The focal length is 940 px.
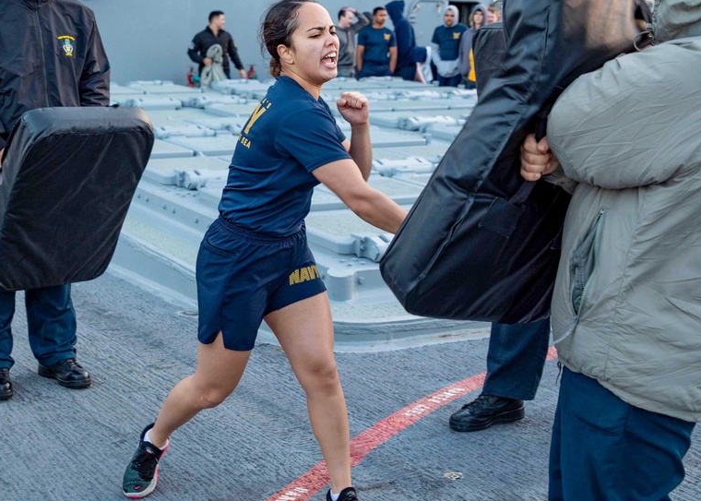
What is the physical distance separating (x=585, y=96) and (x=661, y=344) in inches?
22.9

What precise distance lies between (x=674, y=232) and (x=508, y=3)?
25.6 inches

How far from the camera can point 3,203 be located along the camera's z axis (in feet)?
13.6

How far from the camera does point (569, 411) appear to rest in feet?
7.55

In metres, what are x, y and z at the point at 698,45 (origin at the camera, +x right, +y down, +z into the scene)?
(0.74, -0.43, 2.00)

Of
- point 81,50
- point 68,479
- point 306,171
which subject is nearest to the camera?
point 306,171

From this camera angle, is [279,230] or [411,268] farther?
[279,230]

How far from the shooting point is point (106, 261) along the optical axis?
453 cm

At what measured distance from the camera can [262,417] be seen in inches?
169

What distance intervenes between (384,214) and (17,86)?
2.30m

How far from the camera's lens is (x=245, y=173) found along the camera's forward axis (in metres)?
3.14

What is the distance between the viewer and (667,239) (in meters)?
2.08

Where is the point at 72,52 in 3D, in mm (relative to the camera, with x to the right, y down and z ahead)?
(-1370, -977, 4561)

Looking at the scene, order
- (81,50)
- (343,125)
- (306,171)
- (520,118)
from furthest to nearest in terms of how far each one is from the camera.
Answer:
(343,125), (81,50), (306,171), (520,118)

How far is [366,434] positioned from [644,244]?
2.26 m

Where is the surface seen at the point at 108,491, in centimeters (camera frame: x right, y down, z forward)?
(-92, 91, 355)

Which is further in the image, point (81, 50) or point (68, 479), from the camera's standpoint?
point (81, 50)

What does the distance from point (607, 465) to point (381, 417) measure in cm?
219

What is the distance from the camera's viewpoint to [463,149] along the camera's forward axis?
89.7 inches

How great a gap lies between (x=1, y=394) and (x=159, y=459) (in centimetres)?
123

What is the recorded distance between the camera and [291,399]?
4.52m

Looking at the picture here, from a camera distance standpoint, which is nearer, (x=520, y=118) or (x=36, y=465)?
(x=520, y=118)

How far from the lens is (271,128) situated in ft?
9.86
